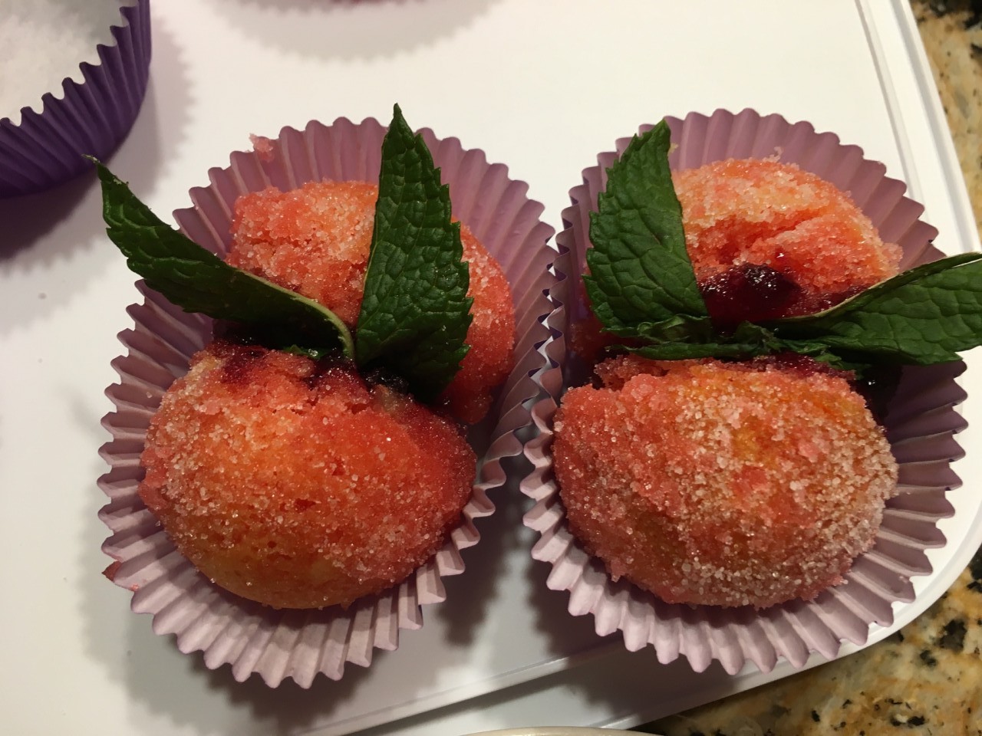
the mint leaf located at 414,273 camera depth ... 131 millimetres
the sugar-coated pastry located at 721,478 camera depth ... 126 millimetres
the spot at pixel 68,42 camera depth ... 177 millimetres
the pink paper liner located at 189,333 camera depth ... 152 millimetres
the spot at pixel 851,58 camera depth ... 181 millimetres
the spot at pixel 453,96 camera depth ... 180 millimetres
